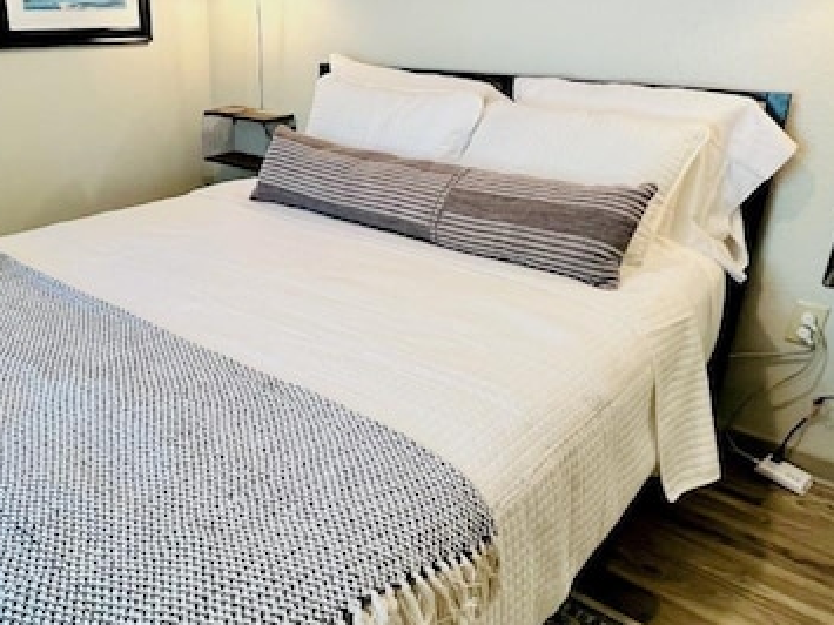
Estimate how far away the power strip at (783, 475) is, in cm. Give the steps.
Endpoints: (757, 461), (811, 488)
Physical size ~ 17.6 cm
Size in pixels = sqrt((811 - 757)**2 + (488 - 461)**2) = 60 px
Focal length ~ 690 px
Distance = focal length * physical size / size in pixels = 690 * 17.6 / 60 = 202.4 cm
